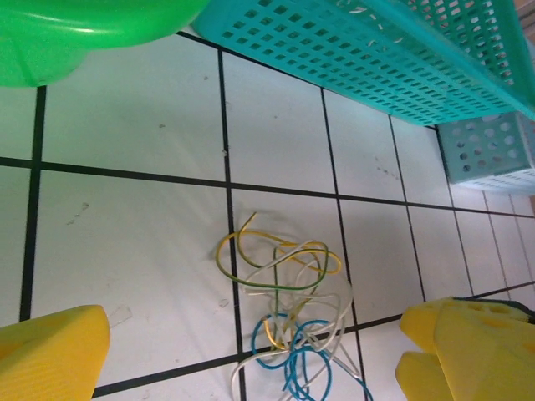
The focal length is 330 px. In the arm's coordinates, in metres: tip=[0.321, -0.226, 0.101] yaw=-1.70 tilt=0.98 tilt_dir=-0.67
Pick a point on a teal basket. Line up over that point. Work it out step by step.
Teal basket: at (428, 62)
Where the gripper would land: (156, 319)
Error right in the picture ≈ 0.138 m
Error up in the picture ≈ 0.166 m
Picture right, in the arm's axes = (cos(yaw), sin(yaw)) = (cos(-1.70), sin(-1.70)) = (-0.129, -0.992)
Picture up, in the arm's axes = (-sin(yaw), cos(yaw)) = (0.992, -0.129)
Move = error right · picture right + error up · picture up = 0.138 · (-0.129, -0.992) + 0.166 · (0.992, -0.129) = (0.147, -0.158) m
Target = tip + move = (0.321, -0.226) + (0.147, -0.158) = (0.468, -0.384) m
Length of the move = √(0.147² + (-0.158)²) = 0.216 m
Lined up to begin with (within 0.02 m)? 0.216 ≥ 0.02, so no
